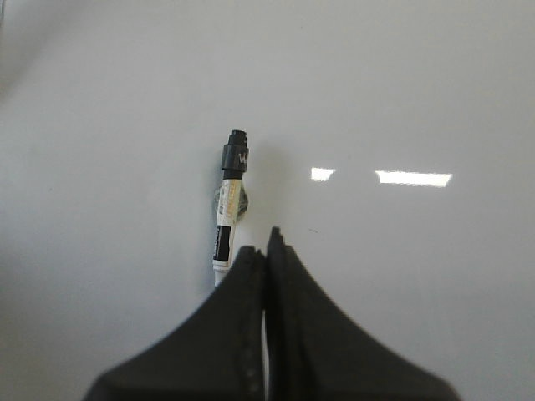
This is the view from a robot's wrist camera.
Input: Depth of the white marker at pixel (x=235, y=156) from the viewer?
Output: about 33.1cm
